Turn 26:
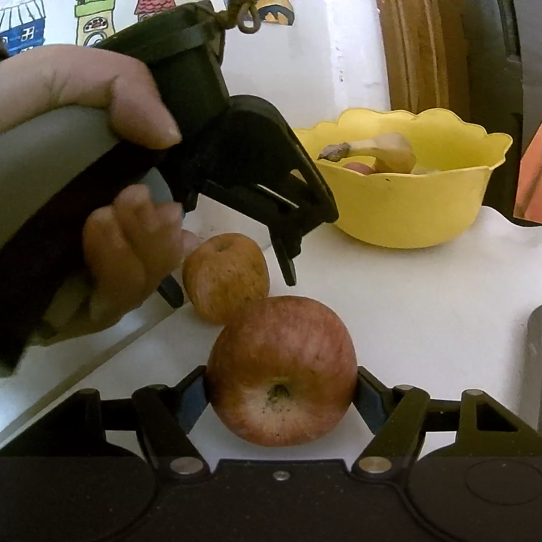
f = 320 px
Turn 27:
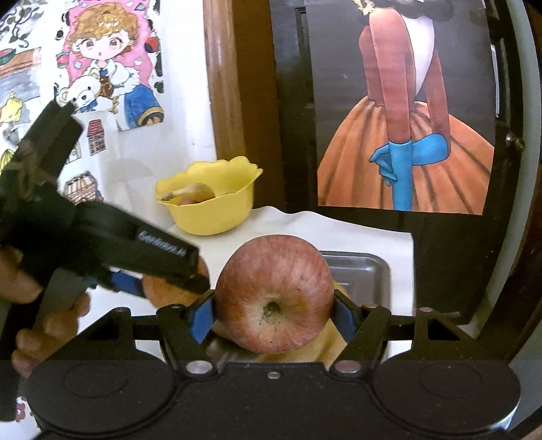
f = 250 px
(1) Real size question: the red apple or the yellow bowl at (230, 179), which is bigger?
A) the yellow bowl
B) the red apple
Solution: A
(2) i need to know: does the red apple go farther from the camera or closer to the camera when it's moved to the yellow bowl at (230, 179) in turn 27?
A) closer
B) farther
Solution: B
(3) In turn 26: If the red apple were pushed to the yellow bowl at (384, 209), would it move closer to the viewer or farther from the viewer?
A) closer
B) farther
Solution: B
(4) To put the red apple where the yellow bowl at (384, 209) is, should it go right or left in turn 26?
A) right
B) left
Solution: A
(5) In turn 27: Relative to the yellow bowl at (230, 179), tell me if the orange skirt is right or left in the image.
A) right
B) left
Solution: A
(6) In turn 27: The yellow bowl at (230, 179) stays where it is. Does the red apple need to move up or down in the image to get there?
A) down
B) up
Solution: B
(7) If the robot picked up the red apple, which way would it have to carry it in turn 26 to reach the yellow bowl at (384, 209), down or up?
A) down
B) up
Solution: B
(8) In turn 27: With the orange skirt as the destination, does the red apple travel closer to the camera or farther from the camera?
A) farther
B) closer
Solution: A
